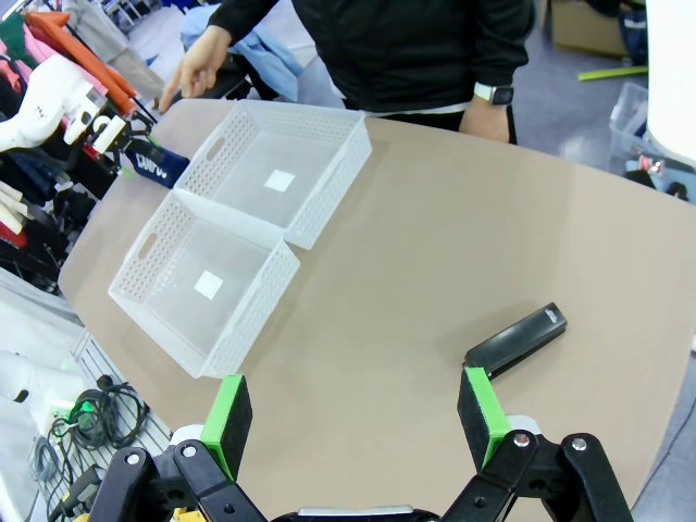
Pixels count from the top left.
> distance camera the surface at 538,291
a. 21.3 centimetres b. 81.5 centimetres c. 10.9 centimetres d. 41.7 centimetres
d. 41.7 centimetres
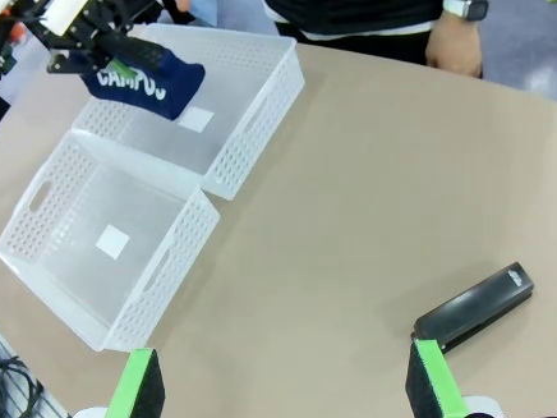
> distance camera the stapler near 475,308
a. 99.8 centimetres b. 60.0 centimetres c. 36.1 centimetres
c. 36.1 centimetres
